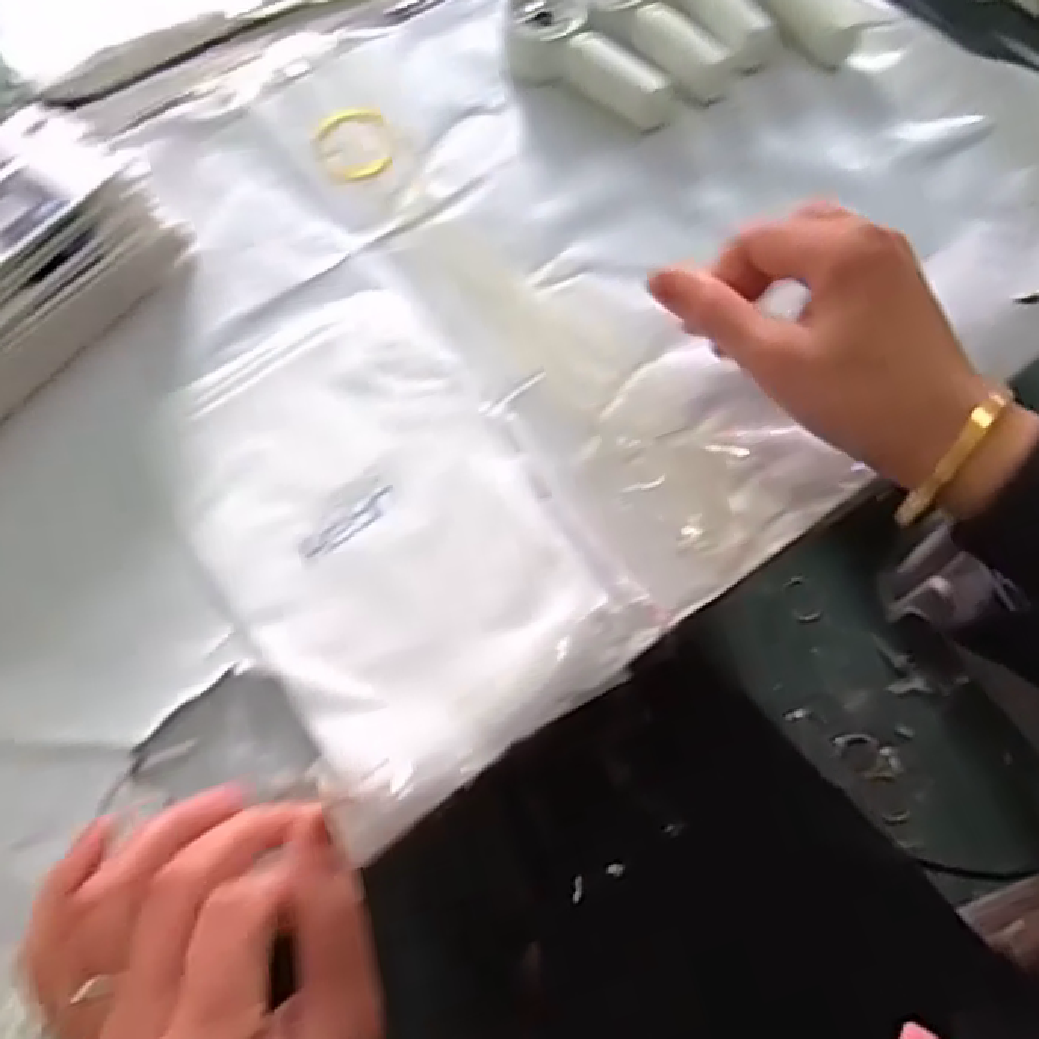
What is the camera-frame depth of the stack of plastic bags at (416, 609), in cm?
43.2
